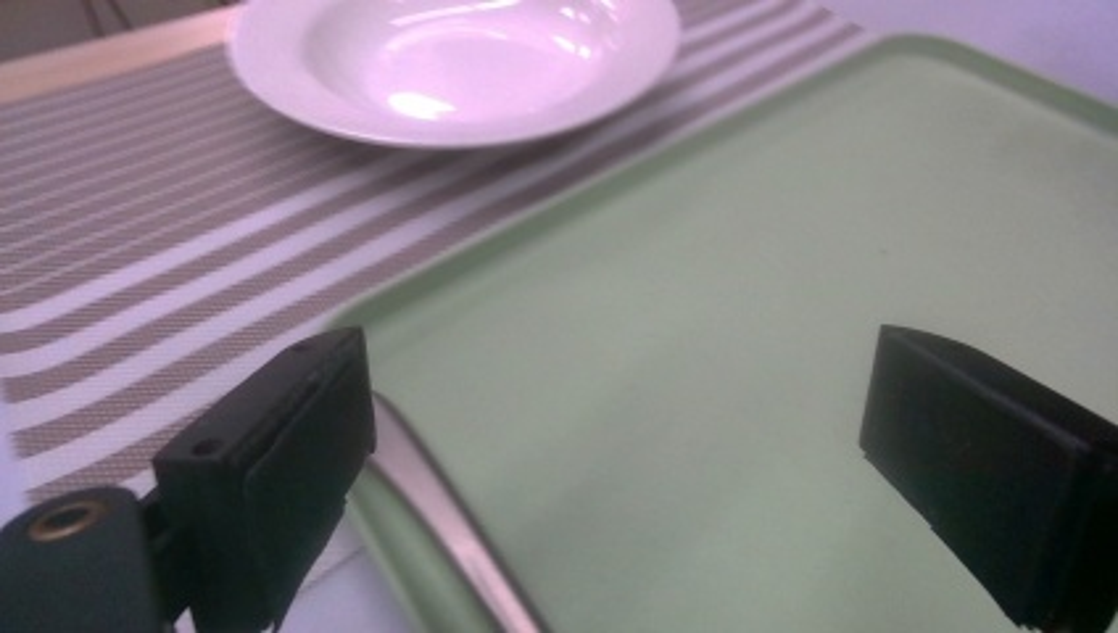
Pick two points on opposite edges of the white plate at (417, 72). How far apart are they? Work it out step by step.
Actual size: about 18.1 cm
Edge pixels: (238, 73), (660, 73)
Size in the image = 660 - 238 = 422 px
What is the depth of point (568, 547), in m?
0.157
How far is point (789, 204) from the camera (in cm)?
24.5
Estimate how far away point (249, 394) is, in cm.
7.0
